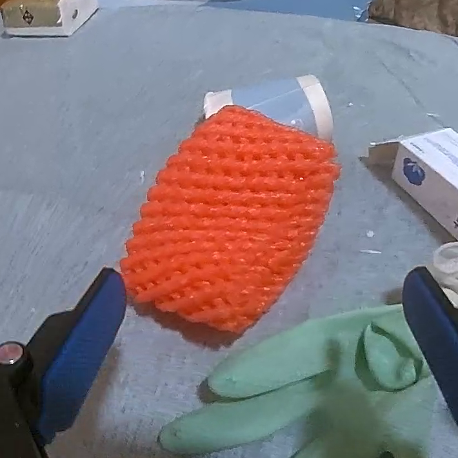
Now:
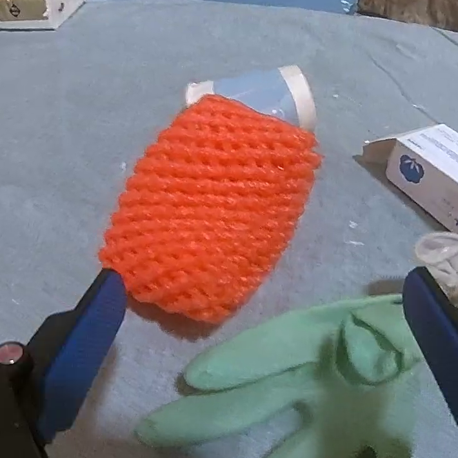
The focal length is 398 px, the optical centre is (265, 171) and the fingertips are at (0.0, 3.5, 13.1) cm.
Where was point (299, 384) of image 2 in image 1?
[319, 391]
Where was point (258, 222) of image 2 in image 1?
[279, 232]
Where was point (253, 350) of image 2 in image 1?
[275, 358]
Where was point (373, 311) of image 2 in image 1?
[392, 319]
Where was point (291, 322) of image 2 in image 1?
[311, 331]
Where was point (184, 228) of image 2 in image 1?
[207, 239]
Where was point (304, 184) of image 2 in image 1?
[324, 194]
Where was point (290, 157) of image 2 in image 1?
[310, 167]
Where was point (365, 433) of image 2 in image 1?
[384, 439]
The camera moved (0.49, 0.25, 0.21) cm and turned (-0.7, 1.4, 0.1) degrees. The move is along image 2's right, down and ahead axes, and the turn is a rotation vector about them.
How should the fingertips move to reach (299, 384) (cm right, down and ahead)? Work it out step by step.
Match in image 1: (319, 391)
Lens distortion: too large to triangulate
Estimated depth ≈ 13.4 cm
Right of the camera ≈ 1.3 cm
Down from the camera ≈ 8.0 cm
From the fingertips = (right, down, depth) − fingertips = (1.3, 8.0, 13.4) − (0.0, 3.5, 13.1) = (1.3, 4.5, 0.3) cm
Is that point where the fingertips would close? no
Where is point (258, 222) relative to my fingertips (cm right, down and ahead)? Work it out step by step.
Match in image 1: (279, 232)
Lens distortion: small
Corrected for the turn = (279, 232) rotated by (0.7, -1.4, -0.1) degrees = (269, 227)
Parallax in x = 269 − 258 = 11 px
Pixels from centre = 269 − 265 = 4 px
Depth = (focal length × move right − pixels from centre × move ahead) ÷ parallax = (398 × 0.49 − 4 × 0.21) ÷ 11 = (195.02 − 0.84) ÷ 11 = 194.18 ÷ 11 = 17.7 cm
Right of the camera = (x − centre x) × depth ÷ focal length = (258 − 265) × 17.7 ÷ 398 = -0.3 cm
Down from the camera = (y − centre y) × depth ÷ focal length = (222 − 171) × 17.7 ÷ 398 = 2.3 cm
From the fingertips = (right, down, depth) − fingertips = (-0.3, 2.3, 17.7) − (0.0, 3.5, 13.1) = (-0.3, -1.2, 4.6) cm
Is that point where the fingertips would close? no
